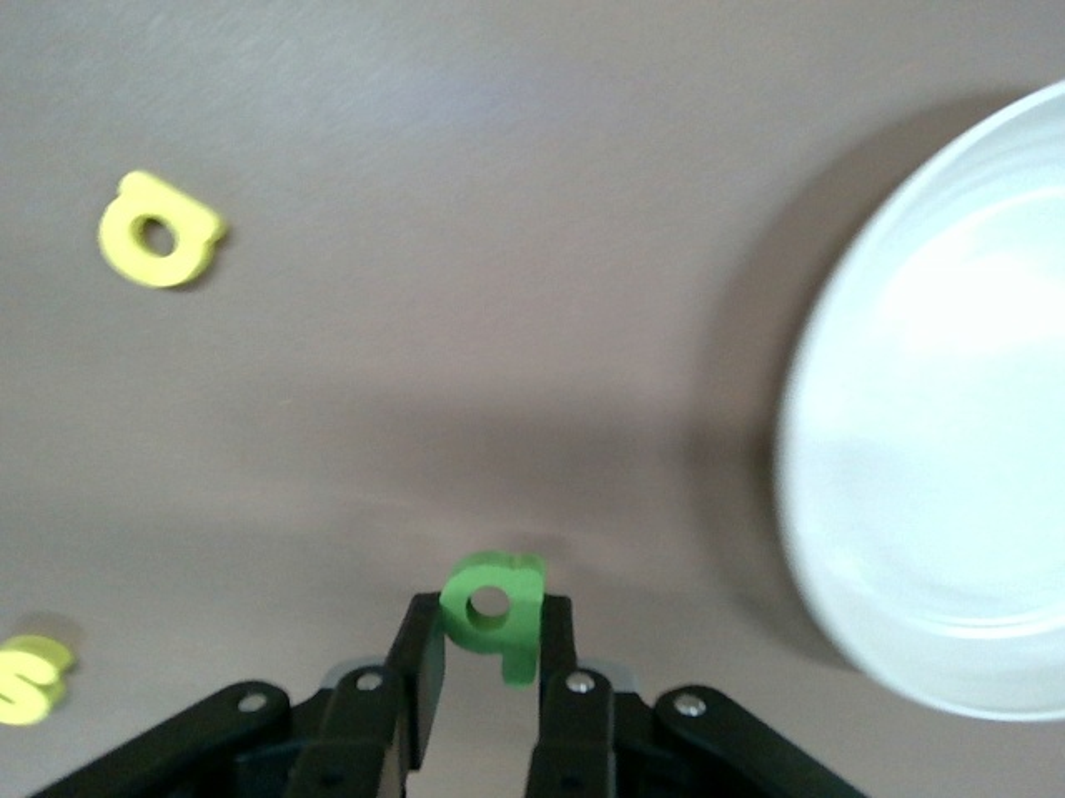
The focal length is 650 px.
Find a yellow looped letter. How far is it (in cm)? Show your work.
Location: (158, 228)
Endpoints: (131, 282), (183, 191)
Apparent span = sqrt((183 - 131)^2 + (282 - 191)^2) = 105 px
True span ≈ 2.7 cm
Distance from the camera = focal length * true span / apparent span = 650 * 2.7 / 105 = 16.7 cm
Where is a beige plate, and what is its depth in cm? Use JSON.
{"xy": [934, 416], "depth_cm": 20.4}
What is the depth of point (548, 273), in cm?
18.4
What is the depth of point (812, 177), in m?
0.186
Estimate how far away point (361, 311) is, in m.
0.181
